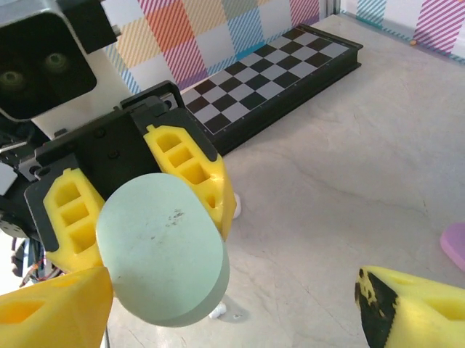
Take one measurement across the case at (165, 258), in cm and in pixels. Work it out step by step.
True span ≈ 5.7 cm
Opposite edges: (136, 178), (189, 324)
Span in pixels = √((189 − 136)² + (324 − 178)²) = 155 px
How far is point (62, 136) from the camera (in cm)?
14.9
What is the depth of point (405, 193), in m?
0.388
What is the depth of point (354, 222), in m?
0.382
